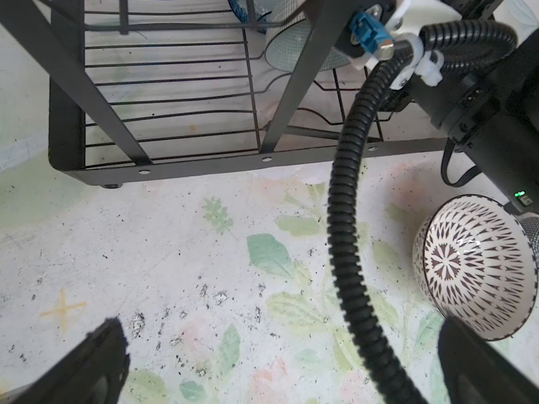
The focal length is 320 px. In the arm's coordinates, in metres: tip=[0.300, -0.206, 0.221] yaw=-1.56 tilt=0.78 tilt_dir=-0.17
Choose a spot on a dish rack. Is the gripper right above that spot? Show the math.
Dish rack: pixel (170, 101)
Where the gripper would land: (240, 287)
Error right in the picture ≈ -0.073 m
Error up in the picture ≈ 0.163 m
Picture right, in the arm's axes = (cos(yaw), sin(yaw)) = (cos(-1.56), sin(-1.56)) = (0.011, -1.000)
Picture up, in the arm's axes = (-sin(yaw), cos(yaw)) = (1.000, 0.011)
Move = error right * picture right + error up * picture up = -0.073 * (0.011, -1.000) + 0.163 * (1.000, 0.011) = (0.162, 0.075) m
Target = tip + move = (0.300, -0.206) + (0.162, 0.075) = (0.462, -0.131) m
Length of the move = sqrt(0.162^2 + 0.075^2) = 0.179 m
Lined up (within 0.02 m)? 0.179 >= 0.02, so no
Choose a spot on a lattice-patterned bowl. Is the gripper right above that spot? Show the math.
Lattice-patterned bowl: pixel (473, 258)
Where the gripper would land: (240, 287)
Error right in the picture ≈ 0.232 m
Error up in the picture ≈ 0.022 m
Picture right, in the arm's axes = (cos(yaw), sin(yaw)) = (cos(-1.56), sin(-1.56)) = (0.011, -1.000)
Picture up, in the arm's axes = (-sin(yaw), cos(yaw)) = (1.000, 0.011)
Move = error right * picture right + error up * picture up = 0.232 * (0.011, -1.000) + 0.022 * (1.000, 0.011) = (0.025, -0.232) m
Target = tip + move = (0.300, -0.206) + (0.025, -0.232) = (0.325, -0.438) m
Length of the move = sqrt(0.025^2 + (-0.232)^2) = 0.233 m
Lined up (within 0.02 m)? 0.233 >= 0.02, so no
